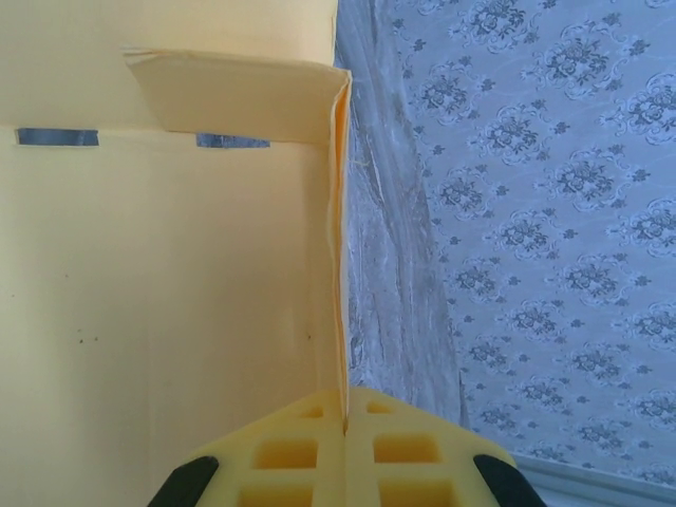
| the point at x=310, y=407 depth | 8 centimeters |
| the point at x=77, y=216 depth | 10 centimeters |
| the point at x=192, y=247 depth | 11 centimeters |
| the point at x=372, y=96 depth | 38 centimeters |
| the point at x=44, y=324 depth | 9 centimeters |
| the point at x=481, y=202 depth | 49 centimeters |
